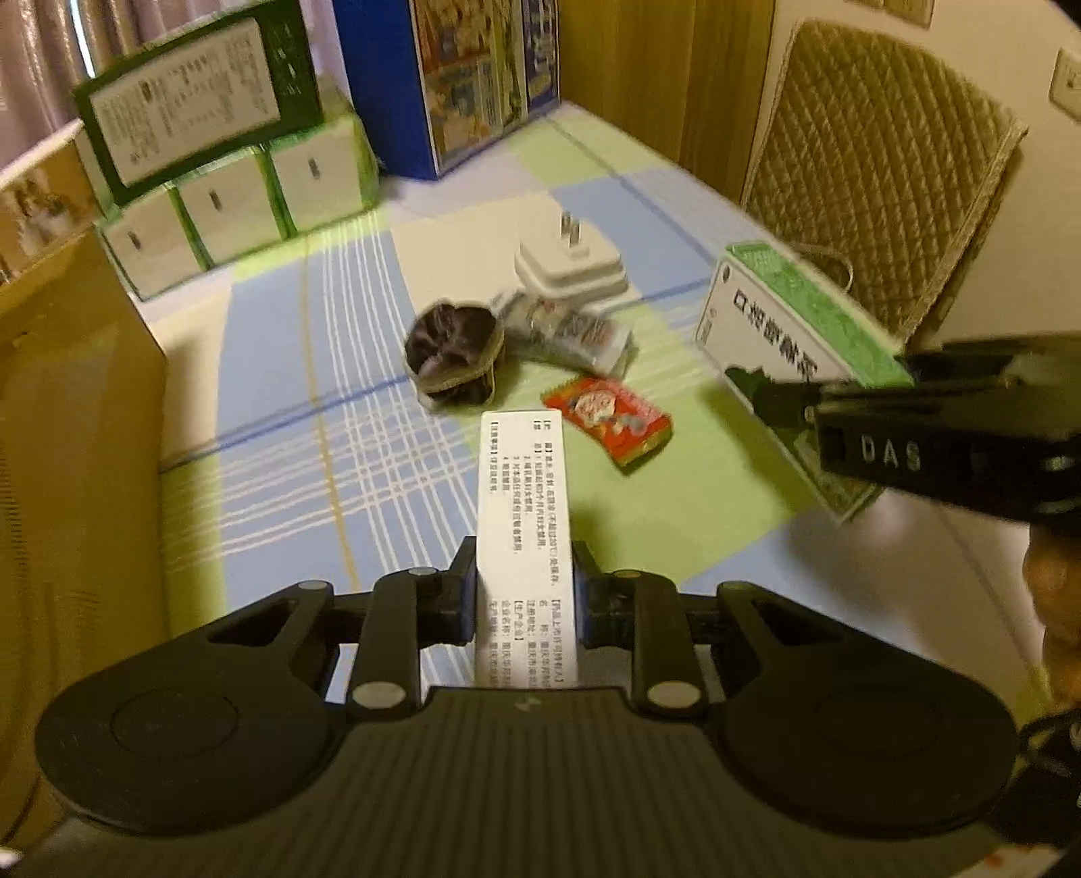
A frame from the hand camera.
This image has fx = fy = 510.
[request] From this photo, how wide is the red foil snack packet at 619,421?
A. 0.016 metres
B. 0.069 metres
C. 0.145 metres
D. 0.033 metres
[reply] D. 0.033 metres
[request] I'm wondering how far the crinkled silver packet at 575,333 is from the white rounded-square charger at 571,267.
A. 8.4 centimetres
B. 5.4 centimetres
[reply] B. 5.4 centimetres
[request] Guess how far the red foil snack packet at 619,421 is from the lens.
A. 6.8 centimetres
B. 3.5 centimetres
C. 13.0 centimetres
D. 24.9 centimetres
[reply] D. 24.9 centimetres
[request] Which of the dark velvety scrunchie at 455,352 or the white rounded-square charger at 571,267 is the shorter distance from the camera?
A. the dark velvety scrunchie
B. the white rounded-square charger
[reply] A. the dark velvety scrunchie
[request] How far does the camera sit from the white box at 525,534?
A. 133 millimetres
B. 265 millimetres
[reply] A. 133 millimetres
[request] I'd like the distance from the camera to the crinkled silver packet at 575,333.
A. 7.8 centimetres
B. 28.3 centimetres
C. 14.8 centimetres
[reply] B. 28.3 centimetres
